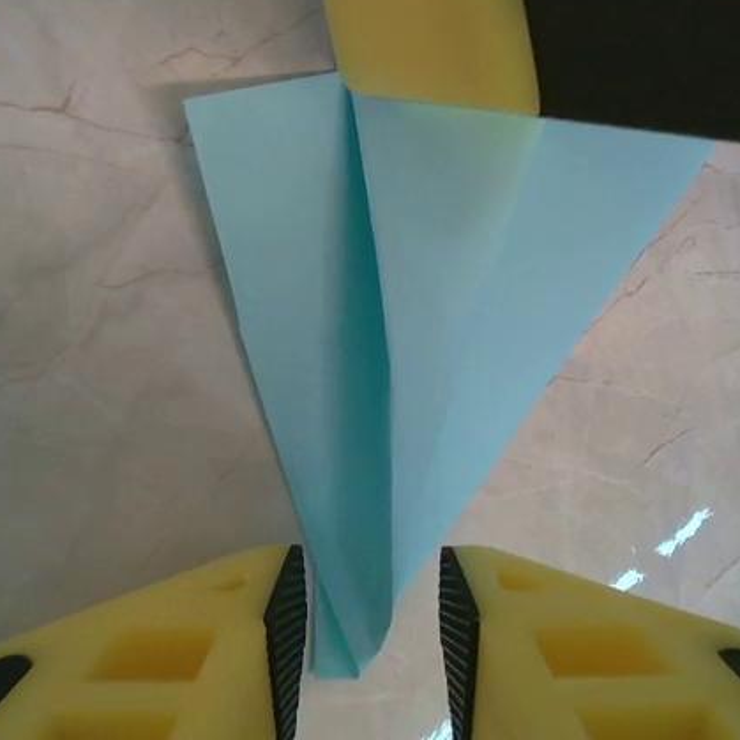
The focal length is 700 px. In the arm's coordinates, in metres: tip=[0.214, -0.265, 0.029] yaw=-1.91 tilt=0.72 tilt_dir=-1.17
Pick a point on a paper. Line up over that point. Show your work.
Paper: at (424, 255)
Spot straight below the gripper: (323, 553)
Gap right in the picture ≈ 0.016 m
Gap up in the picture ≈ 0.046 m
Picture right, in the arm's axes = (cos(yaw), sin(yaw)) = (cos(-1.91), sin(-1.91)) = (-0.333, -0.943)
Picture up, in the arm's axes = (-sin(yaw), cos(yaw)) = (0.943, -0.333)
Move = gap right × picture right + gap up × picture up = 0.016 × (-0.333, -0.943) + 0.046 × (0.943, -0.333) = (0.038, -0.030) m
New position = tip + move = (0.214, -0.265) + (0.038, -0.030) = (0.252, -0.295) m
Length of the move = √(0.038² + (-0.030)²) = 0.048 m
Lined up before the move (within 0.02 m)? 0.048 ≥ 0.02, so no
